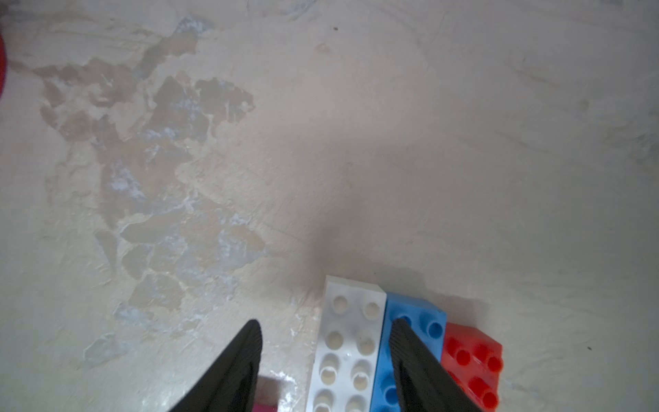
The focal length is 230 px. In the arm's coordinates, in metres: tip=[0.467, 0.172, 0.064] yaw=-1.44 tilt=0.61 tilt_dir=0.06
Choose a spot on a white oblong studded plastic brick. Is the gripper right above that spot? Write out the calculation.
White oblong studded plastic brick: pixel (355, 301)
Spot straight below the gripper: (324, 316)
Error right in the picture ~ 0.016 m
Error up in the picture ~ 0.007 m
Picture right, in the arm's axes = (cos(yaw), sin(yaw)) = (cos(-1.44), sin(-1.44)) = (0.130, -0.991)
Picture up, in the arm's axes = (-sin(yaw), cos(yaw)) = (0.991, 0.130)
Move = error right * picture right + error up * picture up = 0.016 * (0.130, -0.991) + 0.007 * (0.991, 0.130) = (0.009, -0.015) m
Goal = tip + move = (0.467, 0.172) + (0.009, -0.015) = (0.476, 0.157) m
Distance to move = sqrt(0.009**2 + (-0.015)**2) = 0.017 m
Lined up (within 0.02 m)? 0.017 < 0.02, so yes
